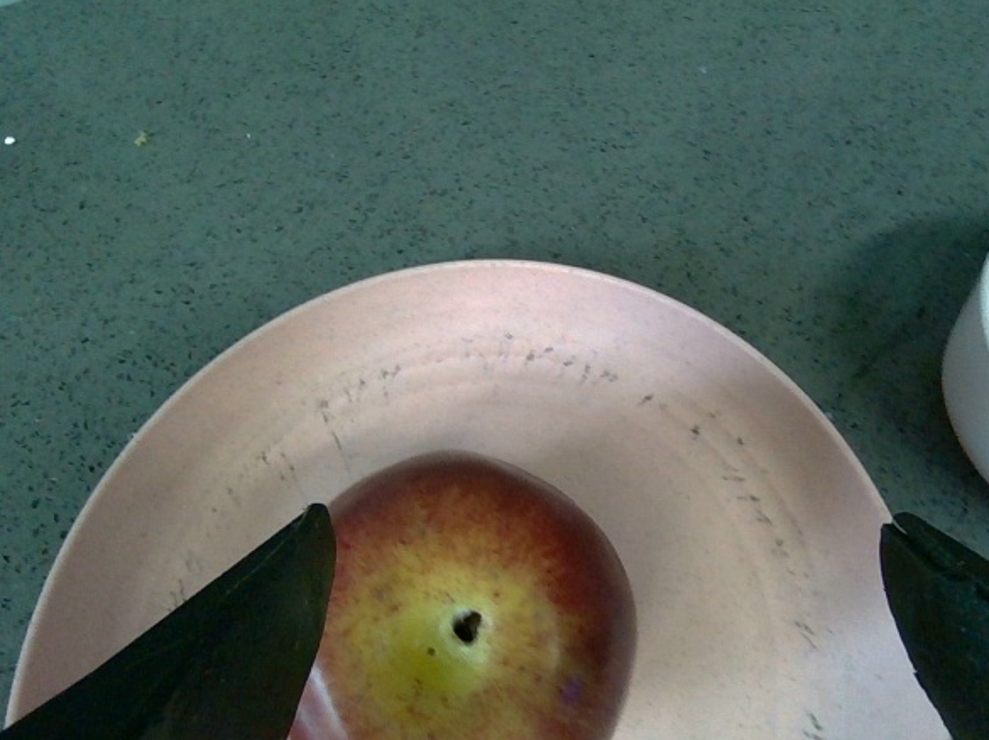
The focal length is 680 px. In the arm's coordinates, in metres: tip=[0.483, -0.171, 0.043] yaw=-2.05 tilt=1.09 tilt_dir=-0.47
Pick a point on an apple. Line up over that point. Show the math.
Apple: pixel (475, 656)
Spot straight below the gripper: (587, 586)
Offset right in the picture ≈ -0.019 m
Offset up in the picture ≈ -0.012 m
Picture right, in the arm's axes = (cos(yaw), sin(yaw)) = (cos(-2.05), sin(-2.05)) = (-0.461, -0.887)
Picture up, in the arm's axes = (-sin(yaw), cos(yaw)) = (0.887, -0.461)
Move = offset right * picture right + offset up * picture up = -0.019 * (-0.461, -0.887) + (-0.012) * (0.887, -0.461) = (-0.002, 0.022) m
New position = tip + move = (0.483, -0.171) + (-0.002, 0.022) = (0.481, -0.149) m
Distance to move = sqrt((-0.002)^2 + 0.022^2) = 0.022 m
Lined up before the move (within 0.02 m)? 0.022 >= 0.02, so no
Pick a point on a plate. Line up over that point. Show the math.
Plate: pixel (741, 516)
Spot straight below the gripper: (587, 586)
Offset right in the picture ≈ 0.051 m
Offset up in the picture ≈ 0.040 m
Picture right, in the arm's axes = (cos(yaw), sin(yaw)) = (cos(-2.05), sin(-2.05)) = (-0.461, -0.887)
Picture up, in the arm's axes = (-sin(yaw), cos(yaw)) = (0.887, -0.461)
Move = offset right * picture right + offset up * picture up = 0.051 * (-0.461, -0.887) + 0.040 * (0.887, -0.461) = (0.012, -0.064) m
New position = tip + move = (0.483, -0.171) + (0.012, -0.064) = (0.495, -0.235) m
Distance to move = sqrt(0.012^2 + (-0.064)^2) = 0.065 m
Lined up before the move (within 0.02 m)? 0.065 >= 0.02, so no
